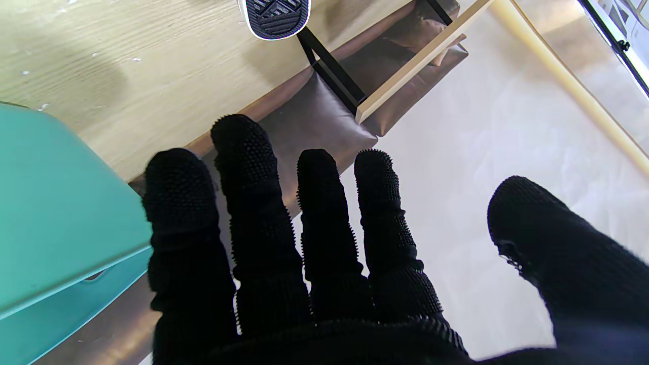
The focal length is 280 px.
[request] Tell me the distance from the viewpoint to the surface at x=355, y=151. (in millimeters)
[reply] 584 mm
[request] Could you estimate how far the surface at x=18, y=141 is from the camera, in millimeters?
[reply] 179 mm
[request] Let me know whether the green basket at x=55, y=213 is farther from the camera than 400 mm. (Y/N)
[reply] N
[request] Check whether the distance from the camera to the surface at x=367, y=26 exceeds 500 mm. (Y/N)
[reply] Y
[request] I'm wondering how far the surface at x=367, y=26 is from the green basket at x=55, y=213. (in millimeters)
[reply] 650 mm
